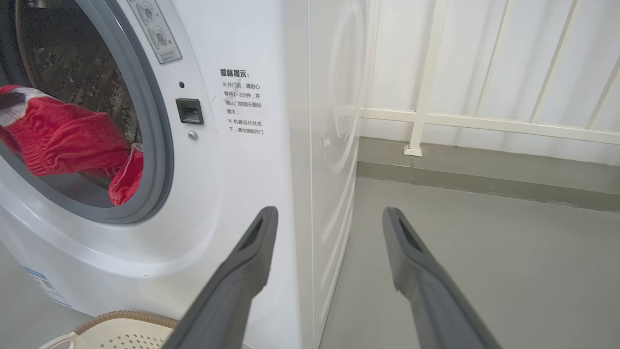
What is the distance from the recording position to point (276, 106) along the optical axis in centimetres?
18.1

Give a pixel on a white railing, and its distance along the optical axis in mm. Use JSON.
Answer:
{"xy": [422, 84], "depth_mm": 884}

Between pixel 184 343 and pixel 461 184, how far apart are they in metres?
1.055

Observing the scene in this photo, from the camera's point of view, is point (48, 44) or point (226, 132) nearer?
point (226, 132)

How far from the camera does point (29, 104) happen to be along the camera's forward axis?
0.271 meters

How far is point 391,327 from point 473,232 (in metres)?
0.407

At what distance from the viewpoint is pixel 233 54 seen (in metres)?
0.172

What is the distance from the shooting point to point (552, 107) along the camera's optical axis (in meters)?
0.873

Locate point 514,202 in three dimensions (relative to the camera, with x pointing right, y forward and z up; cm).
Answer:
(68.6, 85.5, -9.6)

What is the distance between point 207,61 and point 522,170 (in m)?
1.150

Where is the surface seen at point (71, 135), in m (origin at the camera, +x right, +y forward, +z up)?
(-0.263, 0.289, 0.043)

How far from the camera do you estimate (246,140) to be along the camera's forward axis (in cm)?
20.2

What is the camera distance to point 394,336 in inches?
19.31

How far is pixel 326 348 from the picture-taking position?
47.8cm

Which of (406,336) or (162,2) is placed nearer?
(162,2)

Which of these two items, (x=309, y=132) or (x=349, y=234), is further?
(x=349, y=234)

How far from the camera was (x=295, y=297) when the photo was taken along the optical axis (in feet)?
0.925

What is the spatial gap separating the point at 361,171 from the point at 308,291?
0.725 m
